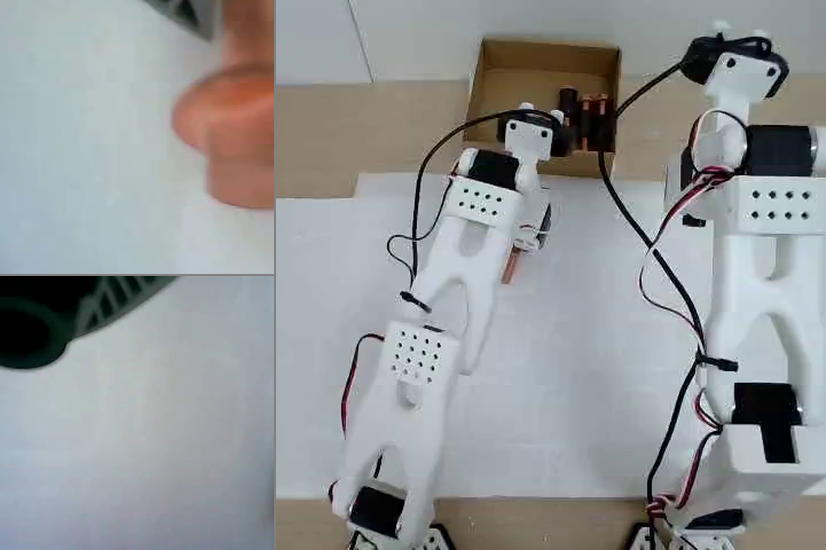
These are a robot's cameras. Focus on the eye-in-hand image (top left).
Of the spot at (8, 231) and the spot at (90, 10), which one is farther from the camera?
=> the spot at (8, 231)
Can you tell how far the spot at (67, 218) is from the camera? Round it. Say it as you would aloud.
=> fifteen centimetres
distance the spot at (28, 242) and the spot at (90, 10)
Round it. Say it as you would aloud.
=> eight centimetres
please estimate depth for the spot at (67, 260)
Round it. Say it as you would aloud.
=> sixteen centimetres
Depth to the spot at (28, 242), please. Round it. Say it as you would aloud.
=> sixteen centimetres
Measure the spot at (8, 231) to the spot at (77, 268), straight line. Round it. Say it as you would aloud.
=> three centimetres
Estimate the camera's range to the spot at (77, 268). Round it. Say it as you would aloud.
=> sixteen centimetres
